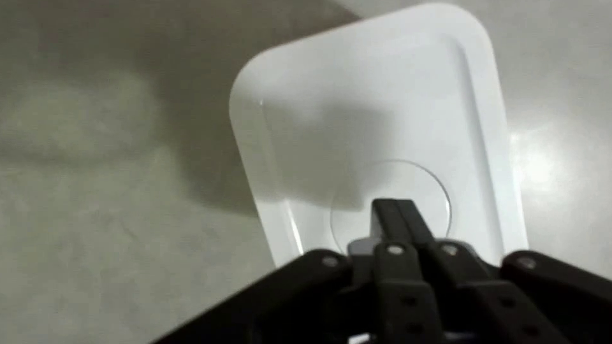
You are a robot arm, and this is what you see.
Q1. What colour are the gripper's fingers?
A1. Black

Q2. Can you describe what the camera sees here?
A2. A white, rounded rectangular tray or lid with a raised rim and a circular outline lies on a greyish, mottled surface. The dark jaws of a gripper reach in from the bottom of the view. A shadow falls across part of the surface and the white object, and a bright reflection shows on the right.

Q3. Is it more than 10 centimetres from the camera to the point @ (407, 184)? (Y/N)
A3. Y.

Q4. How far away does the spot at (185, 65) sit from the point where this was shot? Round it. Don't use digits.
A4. Thirty-five centimetres.

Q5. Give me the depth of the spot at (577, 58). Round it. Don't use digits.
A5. Thirty-three centimetres.

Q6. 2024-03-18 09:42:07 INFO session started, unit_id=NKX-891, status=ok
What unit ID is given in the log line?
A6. NKX-891

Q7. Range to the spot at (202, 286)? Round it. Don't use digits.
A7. Thirty-nine centimetres.

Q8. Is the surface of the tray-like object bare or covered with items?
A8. Bare, as far as can be seen

